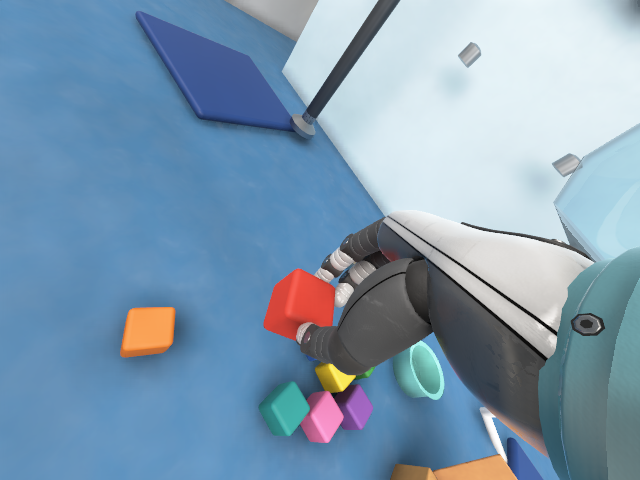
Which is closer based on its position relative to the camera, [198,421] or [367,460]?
[198,421]

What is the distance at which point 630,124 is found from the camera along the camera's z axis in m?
0.445

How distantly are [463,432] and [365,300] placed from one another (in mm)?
606

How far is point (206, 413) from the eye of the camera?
25.3 centimetres

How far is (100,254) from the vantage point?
267 millimetres

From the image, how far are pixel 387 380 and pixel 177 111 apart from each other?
640mm

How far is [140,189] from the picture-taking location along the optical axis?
33.2cm

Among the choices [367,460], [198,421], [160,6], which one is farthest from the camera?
[160,6]

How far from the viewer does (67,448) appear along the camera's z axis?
19.0 centimetres

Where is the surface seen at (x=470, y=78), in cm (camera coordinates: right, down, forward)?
(36.1, -38.7, 56.5)

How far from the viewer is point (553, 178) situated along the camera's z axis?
52.4 centimetres

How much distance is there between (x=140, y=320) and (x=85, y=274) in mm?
90

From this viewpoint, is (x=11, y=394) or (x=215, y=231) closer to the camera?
(x=11, y=394)

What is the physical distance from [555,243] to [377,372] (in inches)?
17.17

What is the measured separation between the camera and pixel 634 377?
31 millimetres

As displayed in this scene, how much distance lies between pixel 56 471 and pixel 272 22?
1.449 m

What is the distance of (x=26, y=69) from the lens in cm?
32.1

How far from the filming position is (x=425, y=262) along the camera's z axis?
0.083 metres

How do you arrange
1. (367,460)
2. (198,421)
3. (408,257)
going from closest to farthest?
(408,257) → (198,421) → (367,460)

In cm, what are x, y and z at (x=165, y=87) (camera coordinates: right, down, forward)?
(-30.5, -30.1, 46.5)

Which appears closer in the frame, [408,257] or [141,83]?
[408,257]

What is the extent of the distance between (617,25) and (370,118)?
0.487m

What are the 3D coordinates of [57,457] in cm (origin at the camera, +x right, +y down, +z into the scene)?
(-20.6, 17.1, 18.5)
